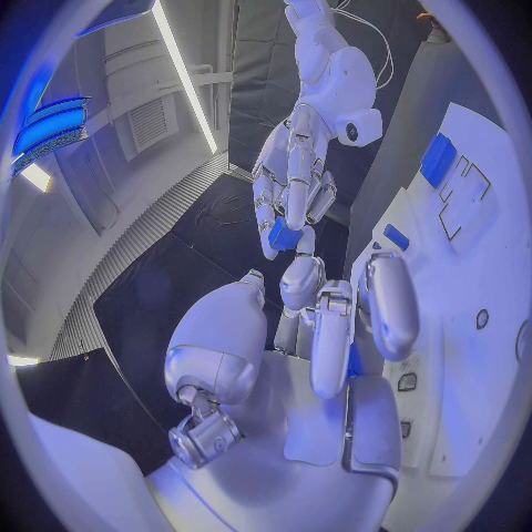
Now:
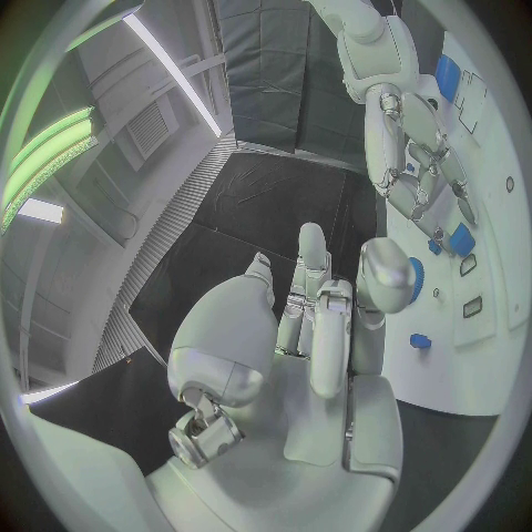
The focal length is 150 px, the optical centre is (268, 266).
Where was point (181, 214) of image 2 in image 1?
[161, 220]
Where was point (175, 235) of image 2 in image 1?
[151, 240]
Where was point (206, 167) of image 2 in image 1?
[195, 180]
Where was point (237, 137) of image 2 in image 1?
[230, 160]
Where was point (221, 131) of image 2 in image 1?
[216, 147]
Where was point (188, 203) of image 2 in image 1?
[170, 211]
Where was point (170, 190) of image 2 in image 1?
[156, 191]
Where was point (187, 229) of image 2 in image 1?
[164, 238]
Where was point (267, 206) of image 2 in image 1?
[245, 237]
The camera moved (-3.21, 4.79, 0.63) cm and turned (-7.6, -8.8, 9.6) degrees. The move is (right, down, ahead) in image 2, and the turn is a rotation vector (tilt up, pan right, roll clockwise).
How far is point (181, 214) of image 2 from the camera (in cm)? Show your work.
Match in image 1: (161, 220)
Lens distortion: too large to triangulate
Depth by eye ~ 119.0 cm
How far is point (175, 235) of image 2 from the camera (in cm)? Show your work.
Match in image 1: (151, 240)
Lens distortion: too large to triangulate
Depth by eye ~ 111.0 cm
